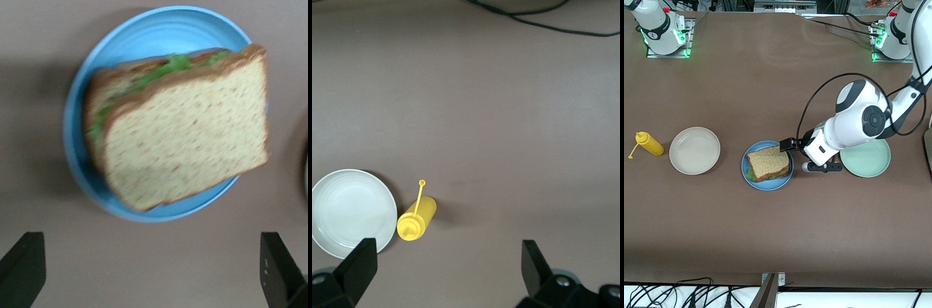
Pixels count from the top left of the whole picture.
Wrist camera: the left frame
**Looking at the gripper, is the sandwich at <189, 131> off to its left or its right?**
Right

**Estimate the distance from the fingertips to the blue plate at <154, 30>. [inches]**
About 8 inches

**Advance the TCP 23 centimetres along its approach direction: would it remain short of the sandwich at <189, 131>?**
No

